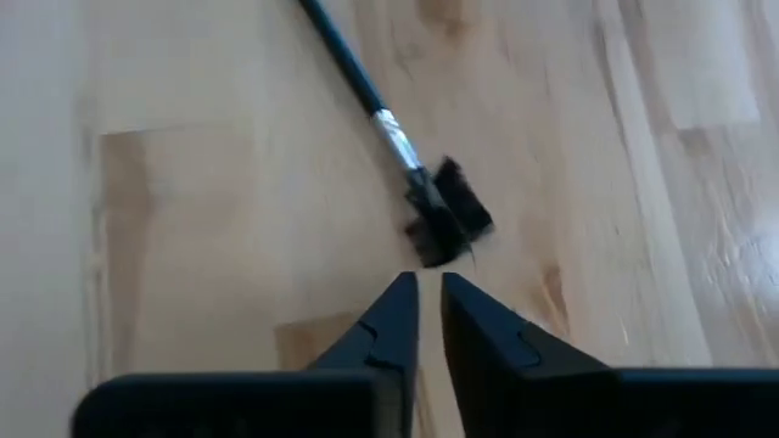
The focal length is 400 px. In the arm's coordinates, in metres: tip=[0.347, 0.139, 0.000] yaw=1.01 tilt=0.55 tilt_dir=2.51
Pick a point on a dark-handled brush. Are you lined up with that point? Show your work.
Dark-handled brush: at (455, 220)
Where the gripper would land: (430, 286)
Error right in the picture ≈ 0.008 m
Error up in the picture ≈ 0.021 m
Picture right, in the arm's axes = (cos(yaw), sin(yaw)) = (cos(1.01), sin(1.01)) = (0.532, 0.847)
Picture up, in the arm's axes = (-sin(yaw), cos(yaw)) = (-0.847, 0.532)
Move = error right * picture right + error up * picture up = 0.008 * (0.532, 0.847) + 0.021 * (-0.847, 0.532) = (-0.014, 0.018) m
Target = tip + move = (0.347, 0.139) + (-0.014, 0.018) = (0.333, 0.157) m
Length of the move = sqrt((-0.014)^2 + 0.018^2) = 0.023 m
Lined up (within 0.02 m)? 0.023 >= 0.02, so no
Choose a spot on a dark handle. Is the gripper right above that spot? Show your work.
Dark handle: at (353, 71)
Where the gripper would land: (430, 286)
Error right in the picture ≈ -0.024 m
Error up in the picture ≈ 0.069 m
Picture right, in the arm's axes = (cos(yaw), sin(yaw)) = (cos(1.01), sin(1.01)) = (0.532, 0.847)
Picture up, in the arm's axes = (-sin(yaw), cos(yaw)) = (-0.847, 0.532)
Move = error right * picture right + error up * picture up = -0.024 * (0.532, 0.847) + 0.069 * (-0.847, 0.532) = (-0.071, 0.016) m
Target = tip + move = (0.347, 0.139) + (-0.071, 0.016) = (0.276, 0.155) m
Length of the move = sqrt((-0.071)^2 + 0.016^2) = 0.073 m
Lined up (within 0.02 m)? 0.073 >= 0.02, so no
